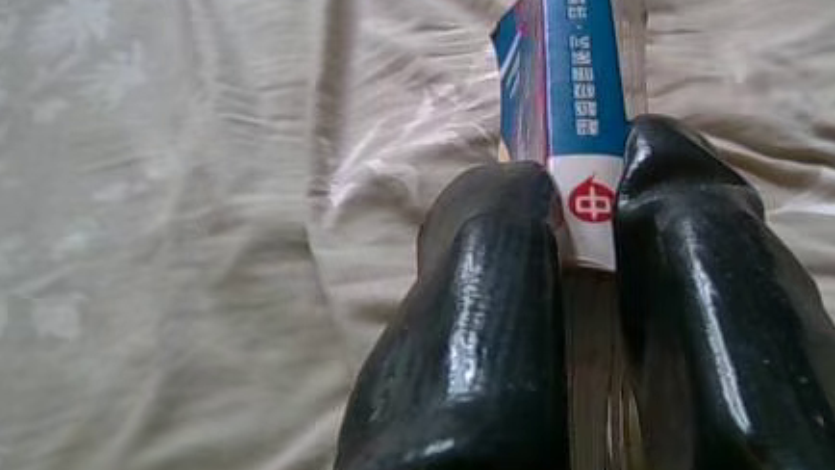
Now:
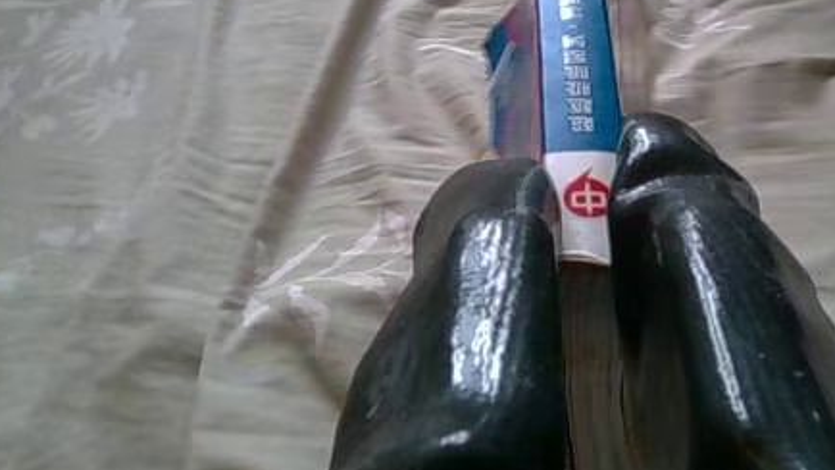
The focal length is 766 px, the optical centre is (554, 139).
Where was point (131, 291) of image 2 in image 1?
[214, 206]
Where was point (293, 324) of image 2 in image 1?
[383, 189]
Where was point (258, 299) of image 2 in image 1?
[340, 182]
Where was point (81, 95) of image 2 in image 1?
[82, 75]
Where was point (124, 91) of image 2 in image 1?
[125, 61]
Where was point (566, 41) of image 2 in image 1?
moved
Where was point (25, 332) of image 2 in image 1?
[118, 271]
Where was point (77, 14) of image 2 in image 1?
[45, 10]
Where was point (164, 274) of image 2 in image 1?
[238, 189]
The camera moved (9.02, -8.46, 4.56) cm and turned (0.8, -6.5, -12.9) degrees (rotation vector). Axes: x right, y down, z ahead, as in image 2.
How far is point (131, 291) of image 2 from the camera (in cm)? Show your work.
In image 1: (214, 206)
Lens distortion: small
With the camera's turn undone = (214, 206) rotated by (-0.8, 6.5, 12.9) degrees = (305, 149)
Parallax in x = 305 - 131 = 174 px
Pixels from centre = 305 - 554 = -249 px
Depth = (focal length * move right - pixels from centre * move ahead) / parallax = (766 * 9.02 - (-249) * 4.56) / 174 = (6909.32 - (-1135.44)) / 174 = 8044.76 / 174 = 46.2 cm
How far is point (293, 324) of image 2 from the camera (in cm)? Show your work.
In image 1: (383, 189)
Lens distortion: small
With the camera's turn undone = (383, 189) rotated by (-0.8, 6.5, 12.9) degrees = (464, 170)
Parallax in x = 464 - 293 = 171 px
Pixels from centre = 464 - 554 = -90 px
Depth = (focal length * move right - pixels from centre * move ahead) / parallax = (766 * 9.02 - (-90) * 4.56) / 171 = (6909.32 - (-410.4)) / 171 = 7319.72 / 171 = 42.8 cm
